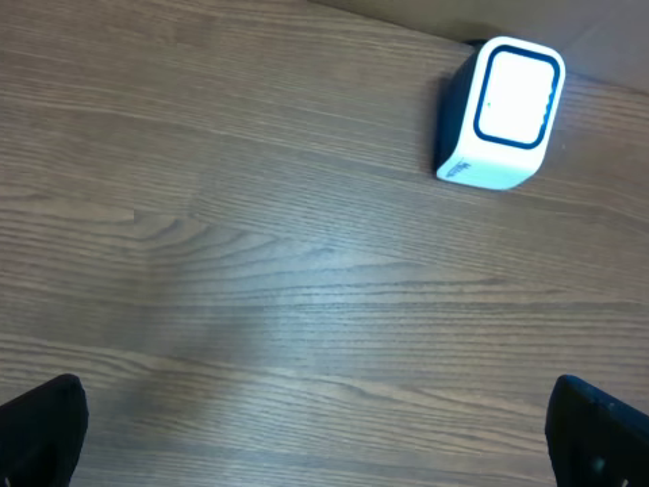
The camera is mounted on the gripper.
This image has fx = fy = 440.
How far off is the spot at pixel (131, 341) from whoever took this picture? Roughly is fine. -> 38 centimeters.
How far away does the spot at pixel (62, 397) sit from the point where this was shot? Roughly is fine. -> 9 centimeters.
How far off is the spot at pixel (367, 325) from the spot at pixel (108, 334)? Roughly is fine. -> 23 centimeters.
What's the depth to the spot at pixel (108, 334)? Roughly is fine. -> 37 centimeters.
